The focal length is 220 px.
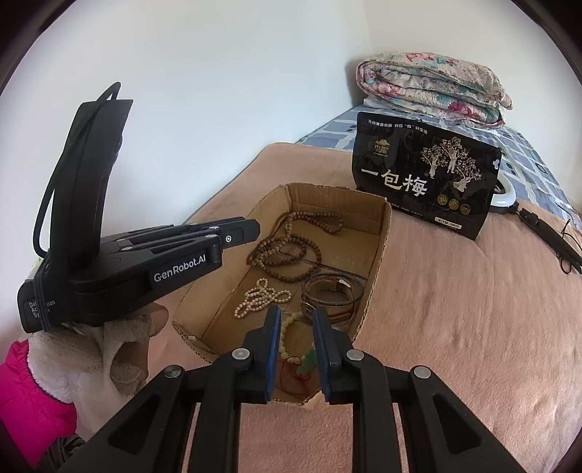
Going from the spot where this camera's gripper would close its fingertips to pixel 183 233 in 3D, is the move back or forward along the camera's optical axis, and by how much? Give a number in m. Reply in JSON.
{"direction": "forward", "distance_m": 0.033}

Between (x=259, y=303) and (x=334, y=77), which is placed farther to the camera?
(x=334, y=77)

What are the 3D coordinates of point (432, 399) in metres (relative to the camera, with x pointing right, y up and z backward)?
(0.044, -0.046, -0.049)

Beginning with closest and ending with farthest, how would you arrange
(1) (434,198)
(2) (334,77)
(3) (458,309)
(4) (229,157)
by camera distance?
(3) (458,309)
(1) (434,198)
(4) (229,157)
(2) (334,77)

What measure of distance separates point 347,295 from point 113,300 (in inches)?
8.92

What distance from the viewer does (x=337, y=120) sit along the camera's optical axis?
0.766 metres

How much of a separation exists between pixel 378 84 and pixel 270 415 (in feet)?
3.747

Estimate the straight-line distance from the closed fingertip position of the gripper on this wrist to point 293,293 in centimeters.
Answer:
14.1

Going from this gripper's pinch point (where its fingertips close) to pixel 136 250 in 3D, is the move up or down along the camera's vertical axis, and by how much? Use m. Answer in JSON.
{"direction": "up", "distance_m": 0.038}

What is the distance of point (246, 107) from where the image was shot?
0.457 meters

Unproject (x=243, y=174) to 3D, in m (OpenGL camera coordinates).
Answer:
(-0.118, 0.189, -0.504)

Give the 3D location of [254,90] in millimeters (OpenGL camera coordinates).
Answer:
(-98, 411, -450)

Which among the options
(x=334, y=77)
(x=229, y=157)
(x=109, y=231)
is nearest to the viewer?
(x=109, y=231)

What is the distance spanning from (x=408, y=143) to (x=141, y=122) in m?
0.445

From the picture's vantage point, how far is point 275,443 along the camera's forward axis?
161 millimetres

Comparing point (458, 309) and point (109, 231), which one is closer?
point (458, 309)

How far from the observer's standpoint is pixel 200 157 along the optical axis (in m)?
0.417

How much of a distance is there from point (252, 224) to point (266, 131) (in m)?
0.482

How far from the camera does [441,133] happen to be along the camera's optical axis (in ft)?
0.741

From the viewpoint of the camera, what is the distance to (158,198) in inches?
14.56

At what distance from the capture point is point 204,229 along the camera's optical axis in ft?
0.518

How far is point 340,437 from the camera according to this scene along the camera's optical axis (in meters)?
0.155

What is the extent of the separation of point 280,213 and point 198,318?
0.197 meters

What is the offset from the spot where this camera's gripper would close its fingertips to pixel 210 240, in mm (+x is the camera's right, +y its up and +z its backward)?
(-45, 43, 14)

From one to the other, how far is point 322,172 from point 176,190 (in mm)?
308

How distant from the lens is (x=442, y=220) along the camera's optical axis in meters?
0.285

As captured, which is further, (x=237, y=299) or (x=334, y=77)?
(x=334, y=77)
